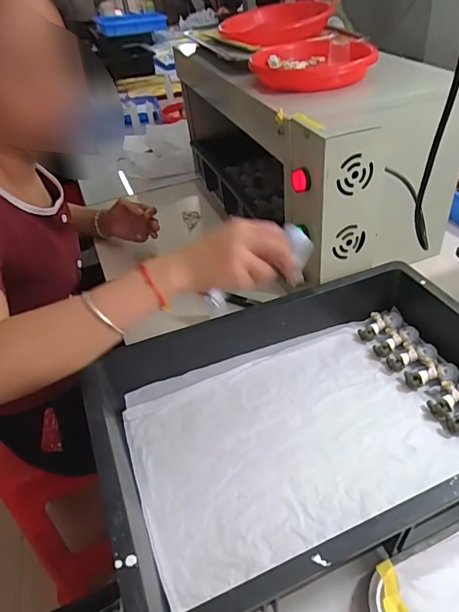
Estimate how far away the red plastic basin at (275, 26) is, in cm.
84.9
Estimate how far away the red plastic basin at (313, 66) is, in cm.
65.6
